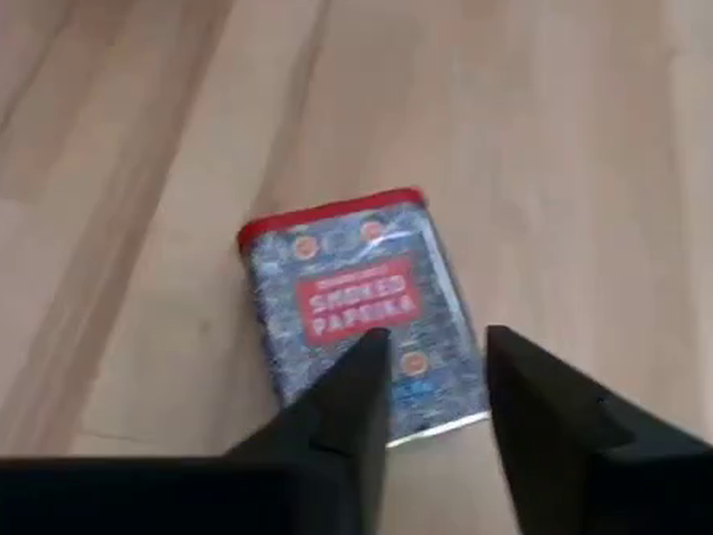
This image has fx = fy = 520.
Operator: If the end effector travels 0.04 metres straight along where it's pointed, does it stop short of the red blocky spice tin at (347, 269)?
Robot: yes
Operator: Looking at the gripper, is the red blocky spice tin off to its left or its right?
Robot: left
